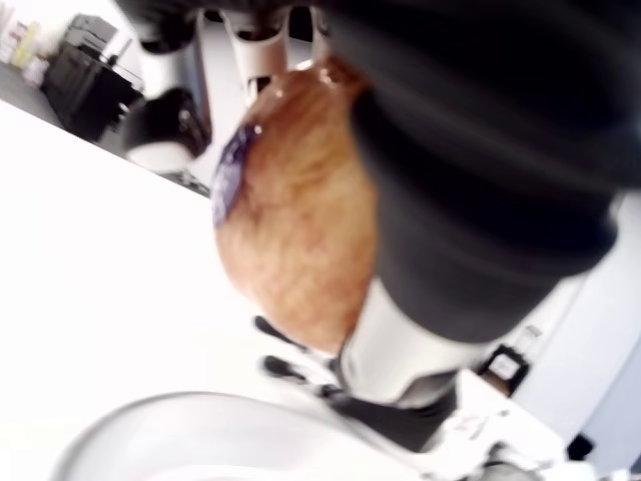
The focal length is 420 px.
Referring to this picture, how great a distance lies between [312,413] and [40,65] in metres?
6.02

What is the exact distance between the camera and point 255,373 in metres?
0.26

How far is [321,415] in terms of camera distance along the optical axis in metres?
0.25

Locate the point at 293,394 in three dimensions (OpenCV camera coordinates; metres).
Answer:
(-0.016, 0.099, 0.260)

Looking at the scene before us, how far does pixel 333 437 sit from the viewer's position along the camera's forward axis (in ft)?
0.55

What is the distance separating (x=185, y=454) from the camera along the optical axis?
0.397 ft

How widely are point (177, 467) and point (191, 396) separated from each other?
0.03 metres

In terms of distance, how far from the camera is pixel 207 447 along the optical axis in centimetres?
12.9

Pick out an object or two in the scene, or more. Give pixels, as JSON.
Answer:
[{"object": "apple", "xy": [289, 242]}]

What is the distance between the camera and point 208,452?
129 mm

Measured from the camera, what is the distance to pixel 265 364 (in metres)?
0.26

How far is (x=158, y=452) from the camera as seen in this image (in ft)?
0.37

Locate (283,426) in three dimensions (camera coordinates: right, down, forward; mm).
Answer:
(-14, 74, 155)
